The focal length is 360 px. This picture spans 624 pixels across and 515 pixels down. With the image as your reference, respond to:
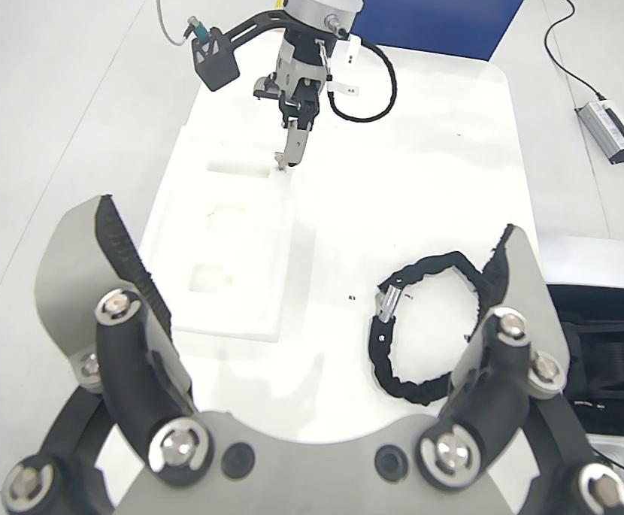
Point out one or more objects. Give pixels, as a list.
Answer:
- chain lock [435,263]

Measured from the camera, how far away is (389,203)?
1.855 ft

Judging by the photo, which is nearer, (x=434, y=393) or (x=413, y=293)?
(x=434, y=393)

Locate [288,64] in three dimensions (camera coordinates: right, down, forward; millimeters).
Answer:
(-25, -203, 357)

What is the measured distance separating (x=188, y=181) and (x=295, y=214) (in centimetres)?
16.6

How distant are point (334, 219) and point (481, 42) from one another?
1.757 feet

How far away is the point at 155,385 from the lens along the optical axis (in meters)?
0.075

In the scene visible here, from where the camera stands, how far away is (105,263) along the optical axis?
93 millimetres

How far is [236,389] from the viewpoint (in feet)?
1.529

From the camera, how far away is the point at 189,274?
477mm

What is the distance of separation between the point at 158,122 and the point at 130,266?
1.422m

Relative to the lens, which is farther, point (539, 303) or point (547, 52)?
point (547, 52)

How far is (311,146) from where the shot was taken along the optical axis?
595 millimetres

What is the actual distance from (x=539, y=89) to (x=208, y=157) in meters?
1.641

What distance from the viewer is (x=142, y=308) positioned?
0.088 m

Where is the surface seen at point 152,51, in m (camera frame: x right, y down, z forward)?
(-0.689, -0.881, 1.435)

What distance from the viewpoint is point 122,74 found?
1.386 meters

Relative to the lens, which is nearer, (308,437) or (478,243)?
(308,437)
